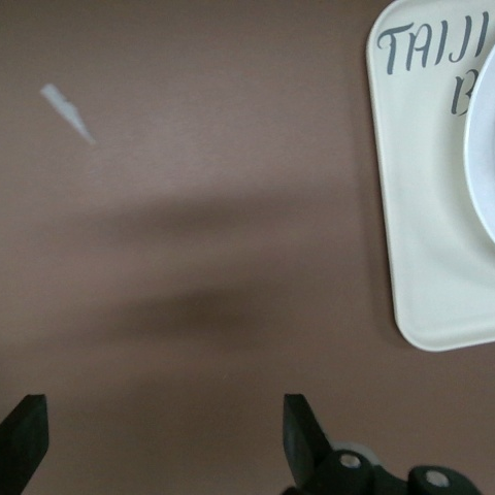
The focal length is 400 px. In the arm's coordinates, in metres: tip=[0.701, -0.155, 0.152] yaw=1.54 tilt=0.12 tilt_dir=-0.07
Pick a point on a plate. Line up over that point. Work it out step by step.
Plate: pixel (492, 119)
Going straight down, the gripper lands at: (179, 289)
Error right in the picture ≈ 0.233 m
Error up in the picture ≈ 0.125 m
Picture right, in the arm's axes = (cos(yaw), sin(yaw)) = (cos(1.54), sin(1.54)) = (0.031, 1.000)
Picture up, in the arm's axes = (-sin(yaw), cos(yaw)) = (-1.000, 0.031)
Move = error right × picture right + error up × picture up = 0.233 × (0.031, 1.000) + 0.125 × (-1.000, 0.031) = (-0.118, 0.237) m
New position = tip + move = (0.701, -0.155) + (-0.118, 0.237) = (0.583, 0.082) m
Distance to move = √((-0.118)² + 0.237²) = 0.265 m
Lined up before the move (within 0.02 m)? 0.265 ≥ 0.02, so no
